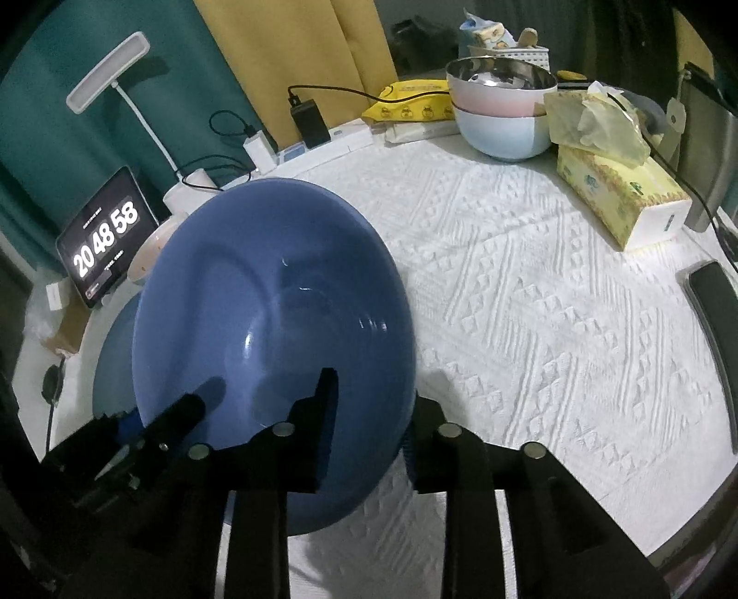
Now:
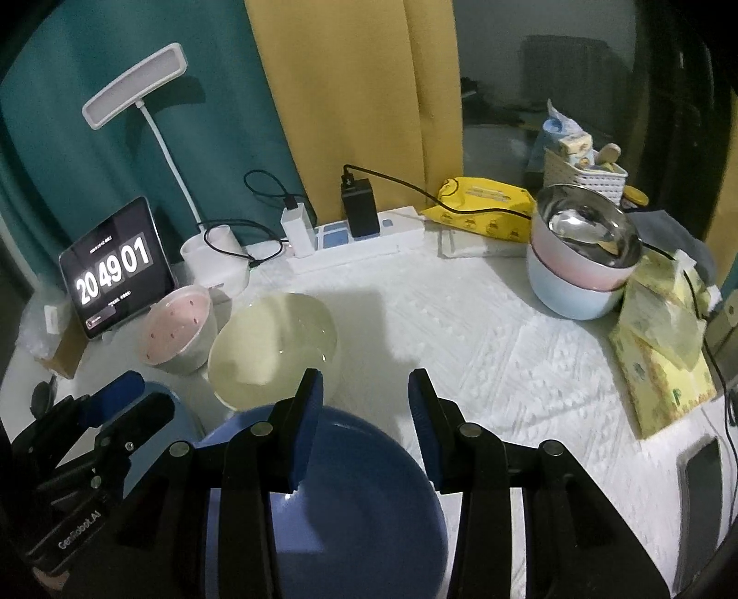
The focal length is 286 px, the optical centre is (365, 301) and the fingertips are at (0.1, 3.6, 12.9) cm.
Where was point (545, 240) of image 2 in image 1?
[459, 89]
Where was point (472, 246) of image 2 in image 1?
[412, 130]
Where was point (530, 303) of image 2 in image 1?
[472, 158]
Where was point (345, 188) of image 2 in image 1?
[293, 107]
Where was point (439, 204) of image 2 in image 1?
[376, 102]
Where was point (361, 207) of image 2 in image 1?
[311, 121]
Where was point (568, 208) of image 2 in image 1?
[482, 71]
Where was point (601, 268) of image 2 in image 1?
[512, 93]
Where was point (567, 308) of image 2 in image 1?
[502, 146]
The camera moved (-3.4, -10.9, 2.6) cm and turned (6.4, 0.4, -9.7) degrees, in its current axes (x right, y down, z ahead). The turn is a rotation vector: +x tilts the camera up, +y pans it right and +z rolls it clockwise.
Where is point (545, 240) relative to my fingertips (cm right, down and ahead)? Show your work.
Same point in image 1: (459, 89)
Lens distortion: too large to triangulate
Depth by eye ≈ 20.2 cm
Right of the camera ≈ 15.2 cm
Down from the camera ≈ -5.1 cm
Offset = (right, down, depth) - fingertips = (15.2, -5.1, 20.2) - (0.1, 3.6, 12.9) = (15.1, -8.7, 7.3) cm
Between the fingers? no
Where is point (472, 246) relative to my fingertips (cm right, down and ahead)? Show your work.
Same point in image 1: (412, 130)
Lens distortion: too large to triangulate
Depth by eye ≈ 32.4 cm
Right of the camera ≈ 13.0 cm
Down from the camera ≈ -6.7 cm
Offset = (right, down, depth) - fingertips = (13.0, -6.7, 32.4) - (0.1, 3.6, 12.9) = (12.9, -10.3, 19.5) cm
Between the fingers? no
